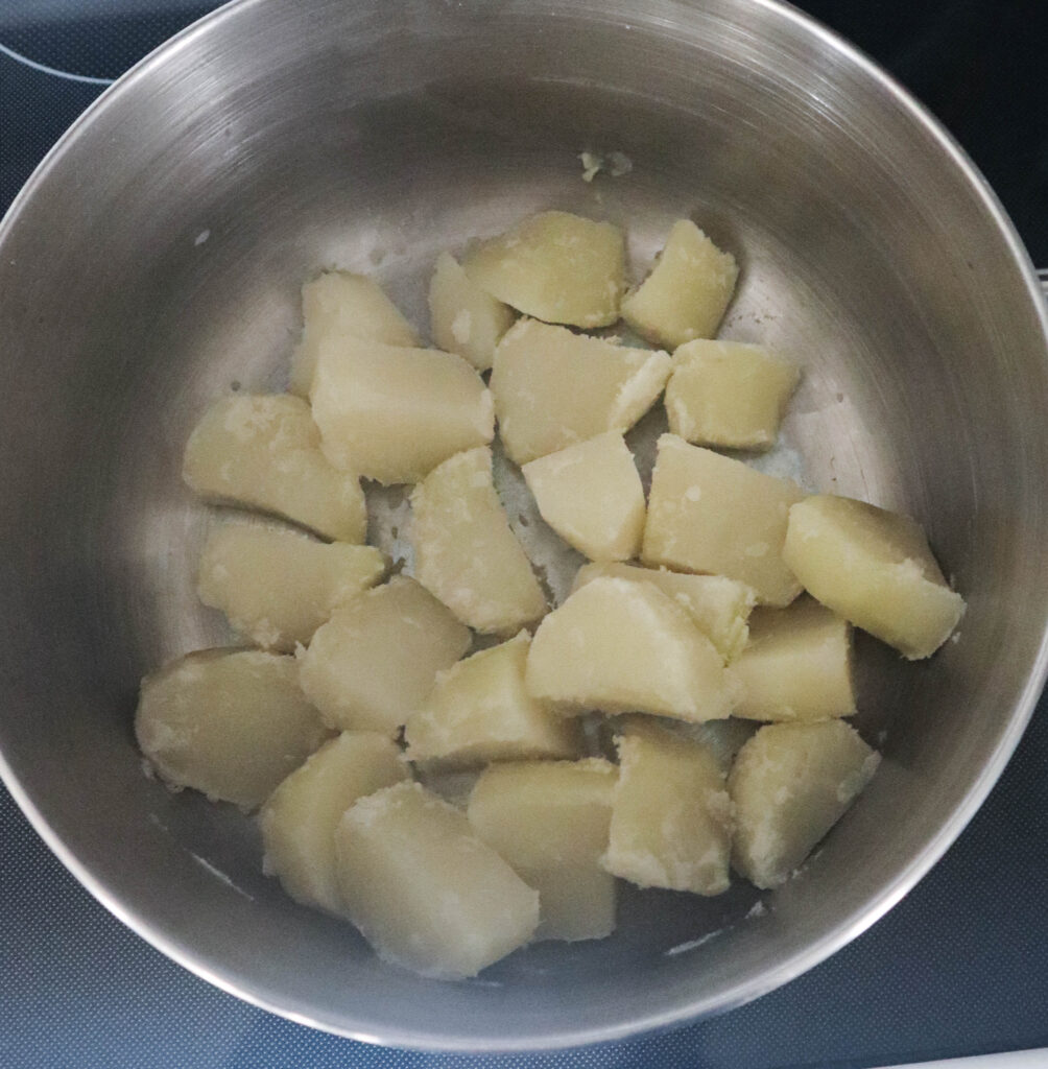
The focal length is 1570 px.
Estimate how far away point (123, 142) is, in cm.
35.8
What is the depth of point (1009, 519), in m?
0.346
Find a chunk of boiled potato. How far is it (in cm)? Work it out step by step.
Location: (429, 885)
Edge pixels: (346, 812), (506, 953)
Apparent size = √((506 − 346)² + (953 − 812)²) = 213 px
True size ≈ 4.6 cm
Depth = focal length × true size ÷ apparent size = 1570 × 4.6 ÷ 213 = 33.9 cm
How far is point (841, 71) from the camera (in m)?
0.346
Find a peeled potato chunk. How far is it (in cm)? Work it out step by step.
Location: (625, 656)
Edge pixels: (536, 636), (727, 679)
Apparent size = √((727 − 536)² + (679 − 636)²) = 196 px
True size ≈ 4.3 cm
Depth = focal length × true size ÷ apparent size = 1570 × 4.3 ÷ 196 = 34.4 cm
